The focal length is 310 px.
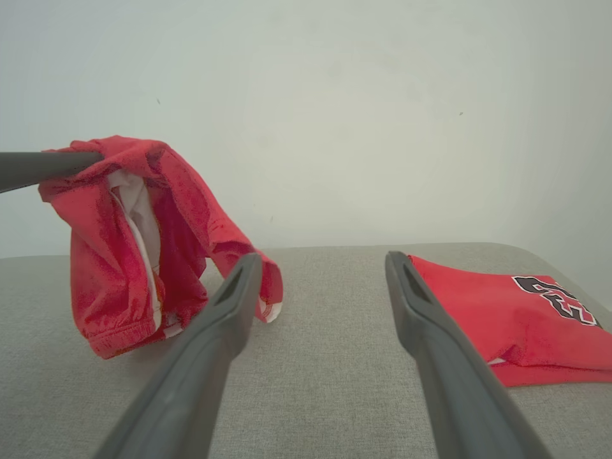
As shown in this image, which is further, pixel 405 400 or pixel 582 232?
pixel 582 232

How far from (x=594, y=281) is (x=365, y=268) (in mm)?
652

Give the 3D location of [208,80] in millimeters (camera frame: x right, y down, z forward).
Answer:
(-177, -275, 614)

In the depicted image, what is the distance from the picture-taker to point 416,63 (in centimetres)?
56.6

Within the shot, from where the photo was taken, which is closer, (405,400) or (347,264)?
(405,400)

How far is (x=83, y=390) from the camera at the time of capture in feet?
0.931

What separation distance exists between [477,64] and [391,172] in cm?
23.8

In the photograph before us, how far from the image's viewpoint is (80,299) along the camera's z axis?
24.2 cm

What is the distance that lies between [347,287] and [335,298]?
28mm

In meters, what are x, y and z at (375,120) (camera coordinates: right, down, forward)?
(0.134, -0.210, 0.606)

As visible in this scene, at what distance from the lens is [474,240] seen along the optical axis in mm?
666

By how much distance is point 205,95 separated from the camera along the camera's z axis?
62.5 centimetres

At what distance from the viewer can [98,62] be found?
0.623m

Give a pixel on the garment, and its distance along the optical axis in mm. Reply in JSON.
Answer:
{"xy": [136, 255], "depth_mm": 244}

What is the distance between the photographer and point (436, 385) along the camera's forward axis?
0.066 metres

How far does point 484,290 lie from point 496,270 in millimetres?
113

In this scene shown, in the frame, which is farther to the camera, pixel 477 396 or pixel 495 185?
pixel 495 185

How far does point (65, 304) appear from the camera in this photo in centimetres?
40.8
